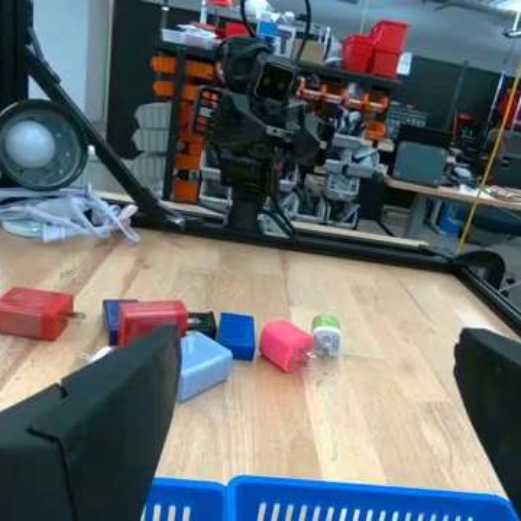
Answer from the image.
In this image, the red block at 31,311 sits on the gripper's left.
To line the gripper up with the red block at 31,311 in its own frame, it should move 219 millimetres to the left and 128 millimetres down.
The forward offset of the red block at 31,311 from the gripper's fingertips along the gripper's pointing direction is 267 millimetres.
